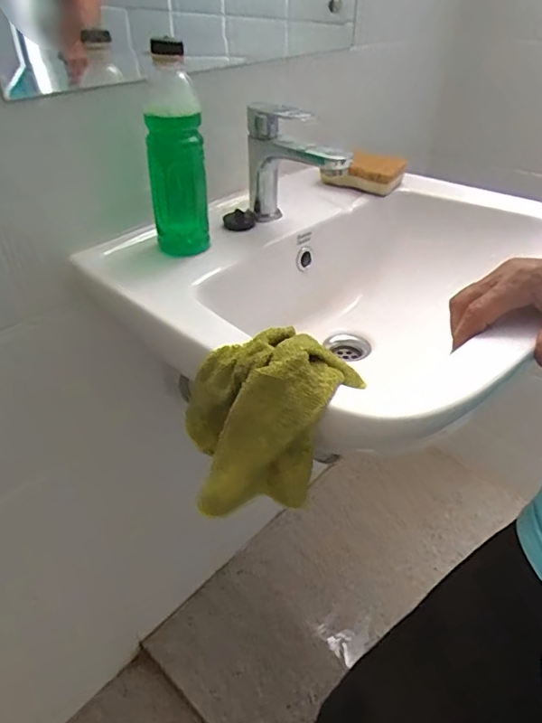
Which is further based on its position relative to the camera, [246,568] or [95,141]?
[246,568]

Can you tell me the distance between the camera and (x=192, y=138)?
18.82 inches

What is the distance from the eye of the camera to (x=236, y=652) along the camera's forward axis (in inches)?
37.60

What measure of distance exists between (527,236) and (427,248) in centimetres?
12.1

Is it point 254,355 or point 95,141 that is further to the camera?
point 95,141

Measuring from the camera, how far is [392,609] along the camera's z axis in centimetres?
102.7

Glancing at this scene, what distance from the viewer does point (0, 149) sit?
49.5 cm

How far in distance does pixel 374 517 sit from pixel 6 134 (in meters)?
1.010

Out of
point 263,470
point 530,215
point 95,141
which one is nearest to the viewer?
point 263,470

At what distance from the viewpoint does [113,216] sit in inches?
28.00

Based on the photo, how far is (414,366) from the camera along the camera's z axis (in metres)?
0.633

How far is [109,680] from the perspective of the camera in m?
0.943

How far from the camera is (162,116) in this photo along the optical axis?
46.6 cm

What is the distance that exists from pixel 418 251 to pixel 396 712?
1.716 ft

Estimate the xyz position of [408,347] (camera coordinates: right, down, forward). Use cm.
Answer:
(17.5, -1.8, 64.0)

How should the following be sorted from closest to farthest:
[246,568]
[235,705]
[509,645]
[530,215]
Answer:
[509,645] → [530,215] → [235,705] → [246,568]

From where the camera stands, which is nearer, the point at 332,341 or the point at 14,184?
the point at 14,184

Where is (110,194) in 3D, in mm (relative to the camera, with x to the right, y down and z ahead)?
(-211, -219, 664)

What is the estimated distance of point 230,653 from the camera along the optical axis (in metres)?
0.955

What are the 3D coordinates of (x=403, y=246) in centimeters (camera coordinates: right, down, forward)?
(17.8, -15.5, 68.1)

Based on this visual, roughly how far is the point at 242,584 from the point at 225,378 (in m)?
0.808

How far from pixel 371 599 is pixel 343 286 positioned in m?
0.708

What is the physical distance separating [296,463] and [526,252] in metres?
0.464
